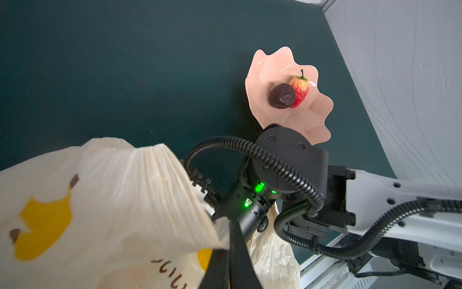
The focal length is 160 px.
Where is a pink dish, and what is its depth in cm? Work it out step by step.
Location: (273, 69)
Opposite edges: (246, 77), (333, 106)
Span in the image = √((333 - 246)² + (106 - 77)²) = 92 px
Physical span ≈ 22.9 cm
Depth = focal length × physical span / span in the image = 160 × 22.9 / 92 = 39.8 cm
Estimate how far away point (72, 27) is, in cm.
29.2
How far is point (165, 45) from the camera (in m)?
0.352
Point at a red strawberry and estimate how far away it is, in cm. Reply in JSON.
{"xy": [299, 82], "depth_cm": 39.0}
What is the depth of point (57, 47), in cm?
27.6
